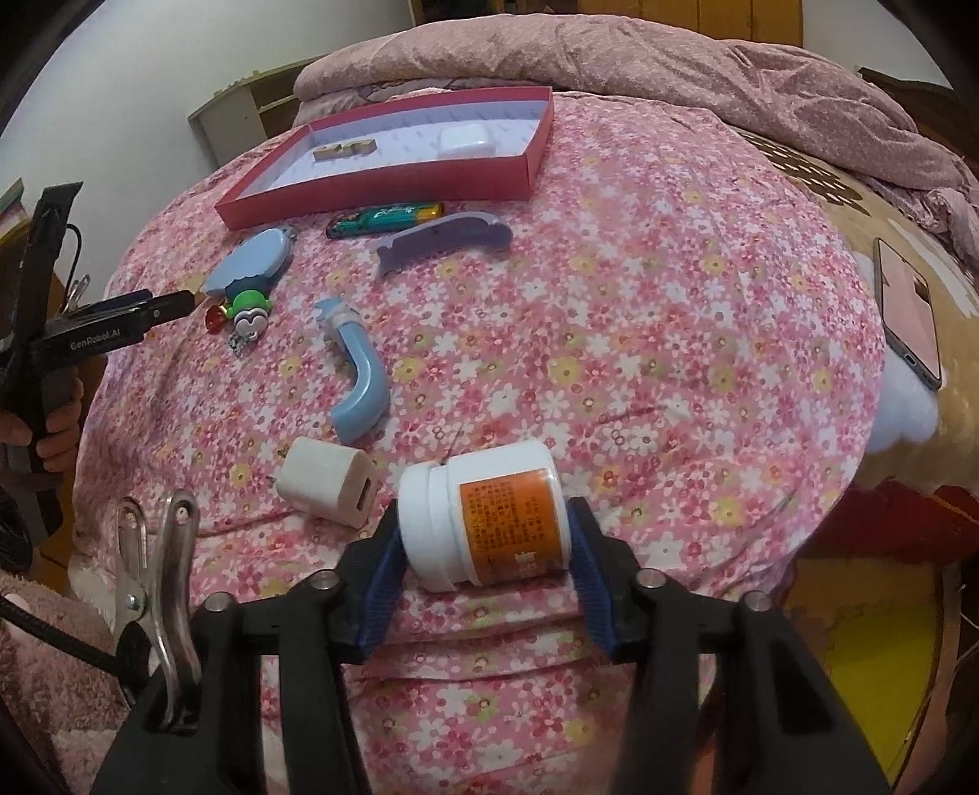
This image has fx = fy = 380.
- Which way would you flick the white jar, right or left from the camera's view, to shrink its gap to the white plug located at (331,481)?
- left
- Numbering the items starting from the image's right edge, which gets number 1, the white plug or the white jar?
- the white jar
